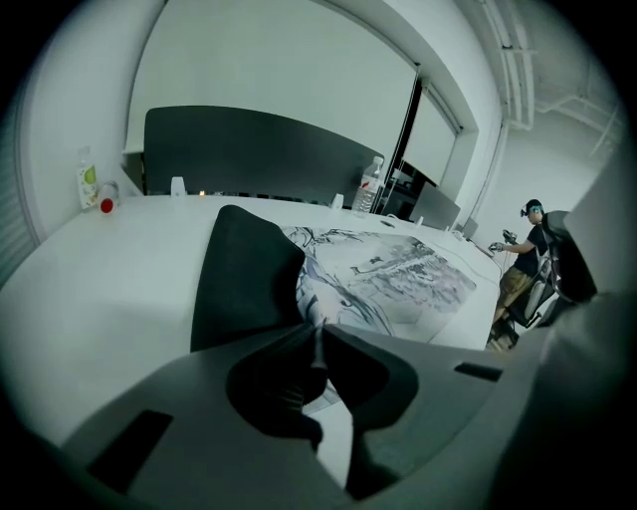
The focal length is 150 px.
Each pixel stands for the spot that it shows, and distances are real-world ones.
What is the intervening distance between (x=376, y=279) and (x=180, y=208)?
1.461 ft

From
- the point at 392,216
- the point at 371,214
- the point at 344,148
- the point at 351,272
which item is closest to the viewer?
the point at 351,272

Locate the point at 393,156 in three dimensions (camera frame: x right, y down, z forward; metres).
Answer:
(0.450, -0.572, 0.748)

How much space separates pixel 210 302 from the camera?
0.137m

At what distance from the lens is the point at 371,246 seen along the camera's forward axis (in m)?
0.347

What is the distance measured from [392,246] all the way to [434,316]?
0.752 ft

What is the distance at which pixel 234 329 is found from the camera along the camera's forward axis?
12.9 centimetres

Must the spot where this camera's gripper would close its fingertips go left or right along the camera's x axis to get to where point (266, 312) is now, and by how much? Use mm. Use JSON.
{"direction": "left", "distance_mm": 63}

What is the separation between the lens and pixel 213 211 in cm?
29.7

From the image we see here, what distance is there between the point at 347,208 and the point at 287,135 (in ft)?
1.169

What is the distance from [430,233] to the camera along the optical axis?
0.747 metres

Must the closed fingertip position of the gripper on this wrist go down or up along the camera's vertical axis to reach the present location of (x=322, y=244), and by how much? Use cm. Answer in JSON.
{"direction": "up", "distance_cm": 7.0}

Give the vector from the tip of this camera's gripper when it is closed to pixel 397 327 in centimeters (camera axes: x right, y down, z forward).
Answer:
(9.0, 3.8, 5.2)

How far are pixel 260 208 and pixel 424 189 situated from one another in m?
0.846

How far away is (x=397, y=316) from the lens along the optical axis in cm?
17.7

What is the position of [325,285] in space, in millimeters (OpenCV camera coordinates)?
(11, 43, 197)

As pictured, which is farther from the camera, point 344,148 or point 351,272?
point 344,148

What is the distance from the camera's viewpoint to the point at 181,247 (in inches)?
6.98

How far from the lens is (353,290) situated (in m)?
0.201

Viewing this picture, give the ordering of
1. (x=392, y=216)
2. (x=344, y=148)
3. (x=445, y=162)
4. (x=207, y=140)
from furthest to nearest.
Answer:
(x=445, y=162) → (x=392, y=216) → (x=344, y=148) → (x=207, y=140)

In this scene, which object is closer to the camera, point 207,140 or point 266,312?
point 266,312

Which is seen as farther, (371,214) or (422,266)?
(371,214)

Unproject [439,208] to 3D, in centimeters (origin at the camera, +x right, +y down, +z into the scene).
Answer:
(85.4, -31.3, 86.5)

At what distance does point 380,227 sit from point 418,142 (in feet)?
2.938

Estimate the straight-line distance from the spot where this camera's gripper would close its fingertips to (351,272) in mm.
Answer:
138

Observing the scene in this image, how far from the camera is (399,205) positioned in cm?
114.9

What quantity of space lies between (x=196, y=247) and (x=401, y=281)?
1.127 ft
